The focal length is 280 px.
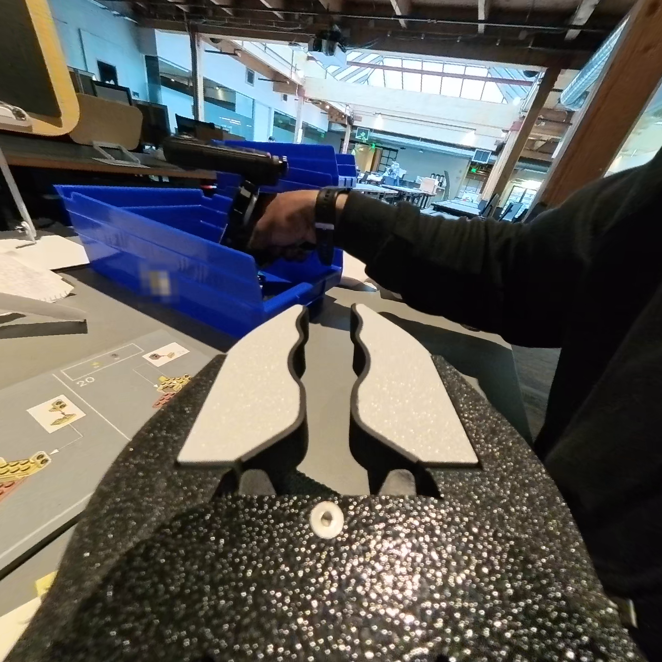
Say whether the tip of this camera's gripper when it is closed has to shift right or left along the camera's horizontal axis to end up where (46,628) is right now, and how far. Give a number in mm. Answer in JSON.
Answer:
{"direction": "left", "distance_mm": 41}

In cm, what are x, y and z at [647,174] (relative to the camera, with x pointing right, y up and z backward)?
(25.7, 12.7, -22.6)

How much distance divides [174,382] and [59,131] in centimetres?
43.7

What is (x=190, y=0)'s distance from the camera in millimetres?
4928

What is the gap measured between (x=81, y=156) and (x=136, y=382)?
1.84 m

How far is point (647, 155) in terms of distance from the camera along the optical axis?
10.702 feet

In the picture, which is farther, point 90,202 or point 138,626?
point 90,202

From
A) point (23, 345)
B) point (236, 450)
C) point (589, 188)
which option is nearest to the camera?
point (236, 450)

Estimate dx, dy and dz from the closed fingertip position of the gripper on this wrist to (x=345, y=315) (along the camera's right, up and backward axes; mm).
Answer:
(23, 12, -265)

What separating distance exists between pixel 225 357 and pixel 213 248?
195 millimetres

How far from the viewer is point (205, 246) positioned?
0.26m

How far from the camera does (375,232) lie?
318 millimetres

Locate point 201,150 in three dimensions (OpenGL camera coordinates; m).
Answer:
(-0.138, 0.192, -0.296)

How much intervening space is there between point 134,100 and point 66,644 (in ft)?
10.65

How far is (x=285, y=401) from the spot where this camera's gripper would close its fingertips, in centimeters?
7.4

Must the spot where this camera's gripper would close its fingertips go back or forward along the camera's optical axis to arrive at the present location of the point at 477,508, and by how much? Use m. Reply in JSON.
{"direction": "back", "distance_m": 0.089}

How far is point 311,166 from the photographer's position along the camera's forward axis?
576mm

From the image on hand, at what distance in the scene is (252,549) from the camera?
0.149 ft

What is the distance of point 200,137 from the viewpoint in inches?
88.33

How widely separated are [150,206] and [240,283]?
281mm

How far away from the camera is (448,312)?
0.36 m

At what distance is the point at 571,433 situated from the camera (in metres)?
0.21

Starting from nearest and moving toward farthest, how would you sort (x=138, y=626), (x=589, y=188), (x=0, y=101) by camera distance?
(x=138, y=626) < (x=589, y=188) < (x=0, y=101)

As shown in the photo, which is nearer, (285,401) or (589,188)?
(285,401)

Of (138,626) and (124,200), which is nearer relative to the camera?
(138,626)

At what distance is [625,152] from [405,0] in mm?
3699

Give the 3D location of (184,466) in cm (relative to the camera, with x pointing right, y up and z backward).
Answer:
(-3.2, -3.0, -6.1)
